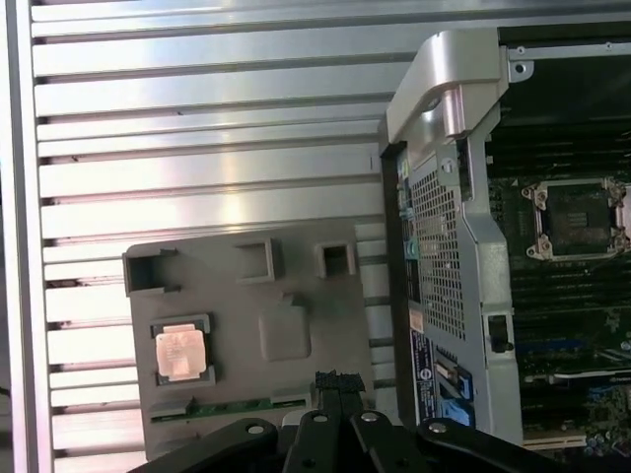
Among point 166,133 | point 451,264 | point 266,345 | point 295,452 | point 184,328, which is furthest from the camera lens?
point 166,133

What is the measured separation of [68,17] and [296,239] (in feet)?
1.03

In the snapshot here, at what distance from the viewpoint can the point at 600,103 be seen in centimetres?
32.4

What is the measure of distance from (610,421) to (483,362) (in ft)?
0.85

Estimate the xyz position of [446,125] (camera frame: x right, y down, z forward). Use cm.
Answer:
(7.5, -6.7, 22.4)

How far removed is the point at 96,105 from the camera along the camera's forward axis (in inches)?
14.79

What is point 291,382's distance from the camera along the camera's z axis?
0.36 metres

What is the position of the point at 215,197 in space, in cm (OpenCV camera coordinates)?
(-9.6, -4.2, 37.5)

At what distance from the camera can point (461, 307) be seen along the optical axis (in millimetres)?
236

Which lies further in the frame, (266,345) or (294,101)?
(294,101)

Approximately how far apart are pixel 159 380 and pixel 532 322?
1.138 ft

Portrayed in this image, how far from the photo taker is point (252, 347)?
36.4cm

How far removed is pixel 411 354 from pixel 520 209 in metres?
0.17

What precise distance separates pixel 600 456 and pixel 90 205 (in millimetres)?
531

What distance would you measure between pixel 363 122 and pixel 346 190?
69mm

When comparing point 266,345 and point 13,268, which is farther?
point 13,268

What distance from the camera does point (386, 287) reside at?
1.233ft

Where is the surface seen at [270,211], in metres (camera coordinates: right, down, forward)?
(-0.043, -0.029, 0.376)

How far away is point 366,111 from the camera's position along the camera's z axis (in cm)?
38.2

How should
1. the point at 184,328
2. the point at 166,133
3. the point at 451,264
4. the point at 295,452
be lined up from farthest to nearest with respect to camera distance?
the point at 166,133
the point at 184,328
the point at 451,264
the point at 295,452

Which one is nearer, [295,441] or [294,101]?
[295,441]

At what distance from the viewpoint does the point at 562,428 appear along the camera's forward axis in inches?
13.67

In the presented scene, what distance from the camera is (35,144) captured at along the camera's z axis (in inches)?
14.66
